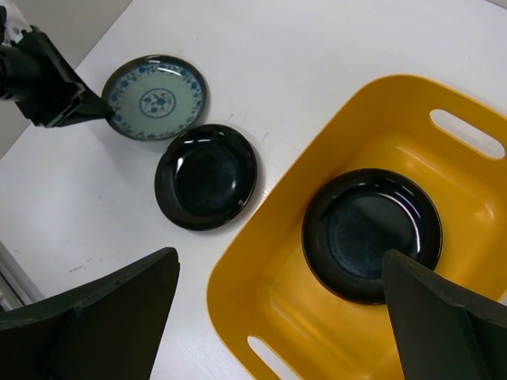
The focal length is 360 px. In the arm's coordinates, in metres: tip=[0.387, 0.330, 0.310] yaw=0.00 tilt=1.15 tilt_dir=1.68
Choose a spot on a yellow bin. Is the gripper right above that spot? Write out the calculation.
Yellow bin: at (498, 206)
Spot straight below the gripper: (342, 289)
Offset right in the picture ≈ 0.170 m
Offset up in the picture ≈ 0.089 m
Picture right, in the arm's axes = (cos(yaw), sin(yaw)) = (cos(0.00), sin(0.00)) = (1.000, 0.000)
Picture up, in the arm's axes = (-sin(yaw), cos(yaw)) = (0.000, 1.000)
Move = offset right × picture right + offset up × picture up = 0.170 × (1.000, 0.000) + 0.089 × (0.000, 1.000) = (0.170, 0.089) m
New position = tip + move = (0.387, 0.330) + (0.170, 0.089) = (0.557, 0.419) m
Length of the move = √(0.170² + 0.089²) = 0.192 m
Lined up (within 0.02 m)? 0.192 ≥ 0.02, so no
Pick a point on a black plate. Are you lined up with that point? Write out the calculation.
Black plate: at (369, 213)
Spot straight below the gripper: (342, 289)
Offset right in the picture ≈ 0.032 m
Offset up in the picture ≈ 0.084 m
Picture right, in the arm's axes = (cos(yaw), sin(yaw)) = (cos(0.00), sin(0.00)) = (1.000, 0.000)
Picture up, in the arm's axes = (-sin(yaw), cos(yaw)) = (0.000, 1.000)
Move = offset right × picture right + offset up × picture up = 0.032 × (1.000, 0.000) + 0.084 × (0.000, 1.000) = (0.032, 0.084) m
New position = tip + move = (0.387, 0.330) + (0.032, 0.084) = (0.419, 0.414) m
Length of the move = √(0.032² + 0.084²) = 0.090 m
Lined up (within 0.02 m)? 0.090 ≥ 0.02, so no
